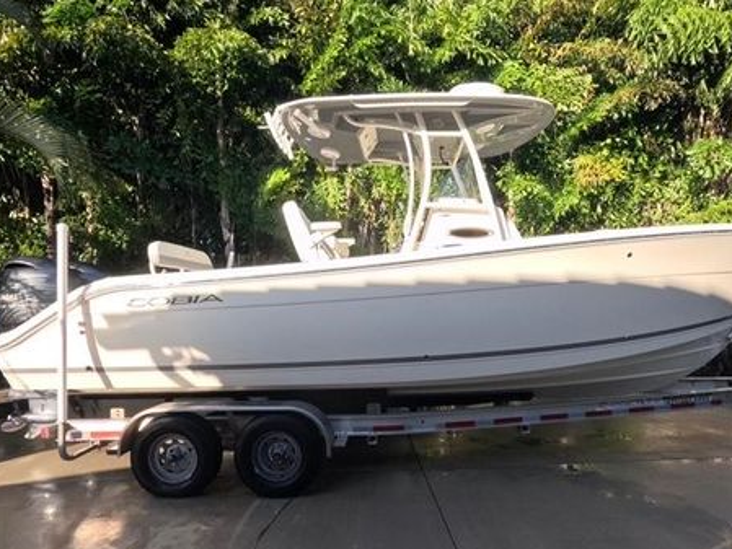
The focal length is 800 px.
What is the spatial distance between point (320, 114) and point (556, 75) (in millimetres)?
4381

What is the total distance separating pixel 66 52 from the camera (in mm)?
10211

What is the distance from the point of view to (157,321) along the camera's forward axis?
5800mm

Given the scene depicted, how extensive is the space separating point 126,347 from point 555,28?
772cm

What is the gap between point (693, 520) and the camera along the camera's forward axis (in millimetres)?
4903

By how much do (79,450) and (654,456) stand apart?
468 centimetres

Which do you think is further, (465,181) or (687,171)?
(687,171)

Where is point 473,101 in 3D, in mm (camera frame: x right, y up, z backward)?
(807, 1295, -5988)

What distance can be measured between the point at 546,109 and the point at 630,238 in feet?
5.01

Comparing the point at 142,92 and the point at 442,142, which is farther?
the point at 142,92

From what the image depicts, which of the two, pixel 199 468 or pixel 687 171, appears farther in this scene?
pixel 687 171

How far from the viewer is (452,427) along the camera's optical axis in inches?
237

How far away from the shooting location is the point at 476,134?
22.4ft

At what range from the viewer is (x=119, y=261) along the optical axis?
1093 cm

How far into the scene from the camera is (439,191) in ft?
22.4

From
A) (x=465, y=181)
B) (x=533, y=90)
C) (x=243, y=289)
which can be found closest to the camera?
(x=243, y=289)

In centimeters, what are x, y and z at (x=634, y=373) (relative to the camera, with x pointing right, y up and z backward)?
(205, -76, -605)

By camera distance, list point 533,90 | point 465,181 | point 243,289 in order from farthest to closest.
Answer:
1. point 533,90
2. point 465,181
3. point 243,289

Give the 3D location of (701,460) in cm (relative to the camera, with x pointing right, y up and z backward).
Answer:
(270, -149, -636)

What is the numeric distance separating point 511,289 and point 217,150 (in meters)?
6.09

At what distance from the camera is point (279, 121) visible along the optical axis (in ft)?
22.2

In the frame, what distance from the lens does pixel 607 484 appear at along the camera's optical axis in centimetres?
574

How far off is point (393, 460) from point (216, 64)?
553 cm
